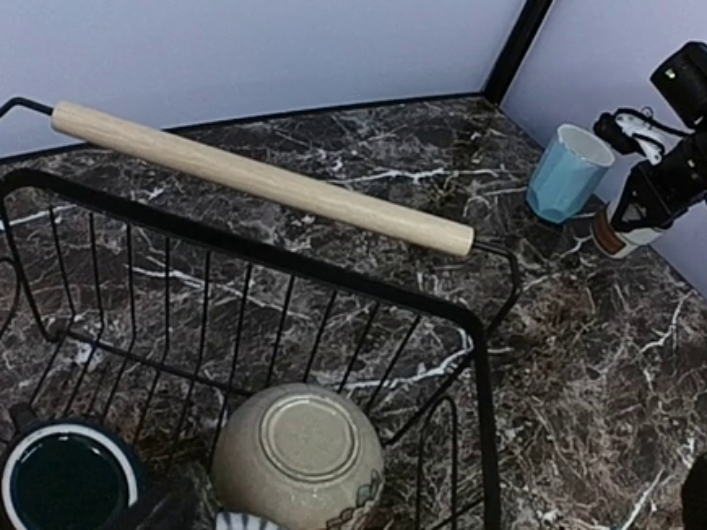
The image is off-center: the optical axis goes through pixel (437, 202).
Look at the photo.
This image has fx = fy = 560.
<question>Assuming camera axes x right, y down, z forward, what's the position vector of the dark teal mug with respect to the gripper fingertips, in m?</question>
<answer>(-0.177, 0.077, 0.110)</answer>
